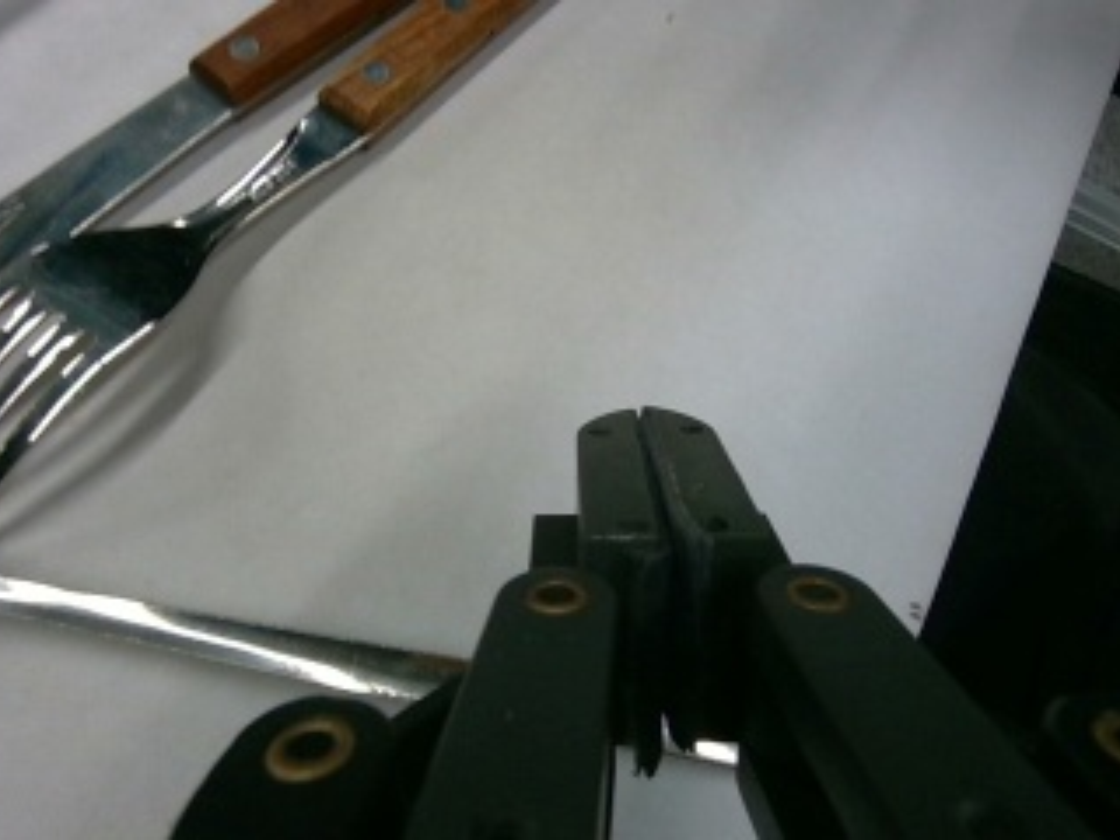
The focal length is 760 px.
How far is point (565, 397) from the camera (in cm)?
14.3
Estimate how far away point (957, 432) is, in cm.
15.3
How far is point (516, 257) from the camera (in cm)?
15.3
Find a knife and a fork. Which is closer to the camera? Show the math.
Knife: pixel (274, 43), depth ≈ 15.3 cm
Fork: pixel (75, 302), depth ≈ 12.0 cm
Depths: 12.0 < 15.3
Answer: fork
